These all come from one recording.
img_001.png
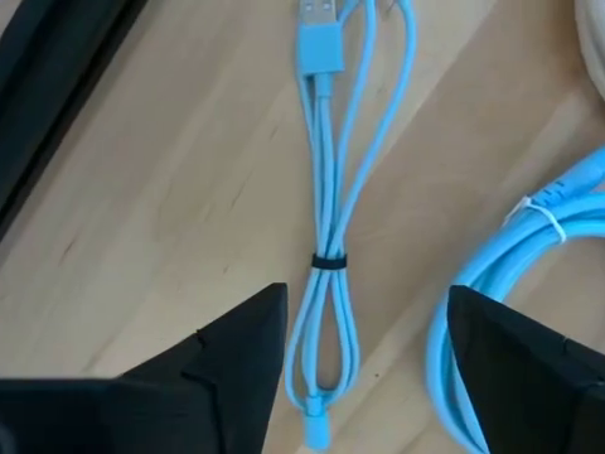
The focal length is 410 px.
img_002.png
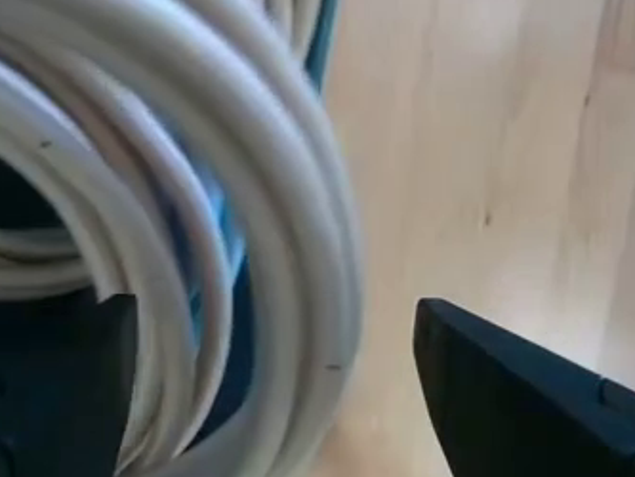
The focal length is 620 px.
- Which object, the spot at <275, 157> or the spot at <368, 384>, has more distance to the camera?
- The spot at <368, 384>
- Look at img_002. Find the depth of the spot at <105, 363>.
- About 8.2 cm
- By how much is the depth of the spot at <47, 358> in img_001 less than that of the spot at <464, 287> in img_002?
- 13.9 cm
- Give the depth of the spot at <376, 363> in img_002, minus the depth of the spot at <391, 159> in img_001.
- 12.8 cm
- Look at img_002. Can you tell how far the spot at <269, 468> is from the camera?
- About 12.1 cm
